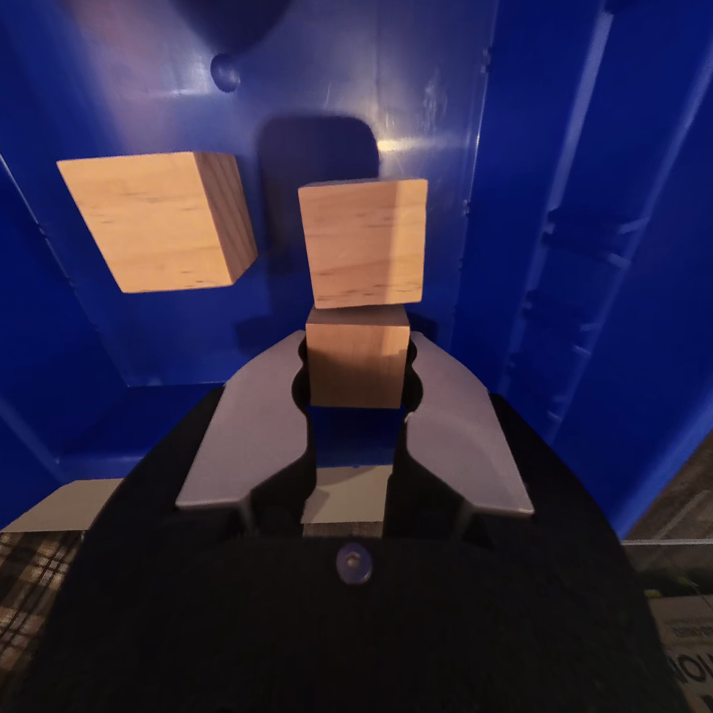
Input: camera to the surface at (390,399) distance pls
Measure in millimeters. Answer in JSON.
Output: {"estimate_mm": 126}
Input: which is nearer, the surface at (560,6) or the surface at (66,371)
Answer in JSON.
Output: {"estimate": "surface at (560,6)"}
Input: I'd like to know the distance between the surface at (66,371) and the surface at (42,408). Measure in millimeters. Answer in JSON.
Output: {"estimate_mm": 18}
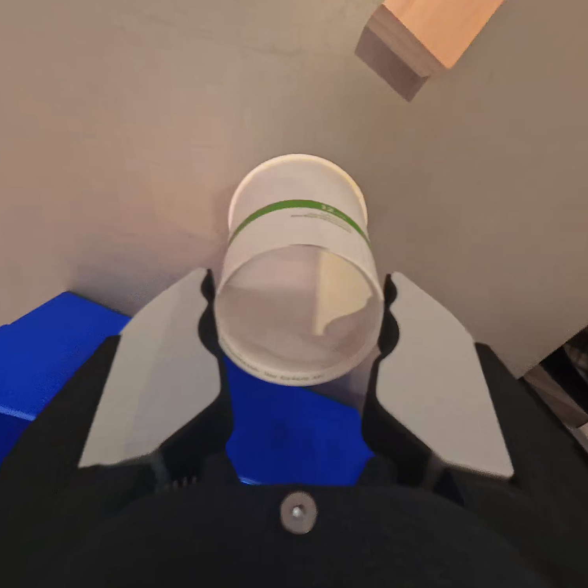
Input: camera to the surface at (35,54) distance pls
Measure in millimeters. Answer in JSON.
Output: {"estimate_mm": 165}
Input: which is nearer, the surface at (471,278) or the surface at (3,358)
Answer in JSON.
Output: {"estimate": "surface at (3,358)"}
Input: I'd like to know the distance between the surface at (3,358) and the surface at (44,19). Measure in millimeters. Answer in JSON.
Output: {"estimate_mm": 171}
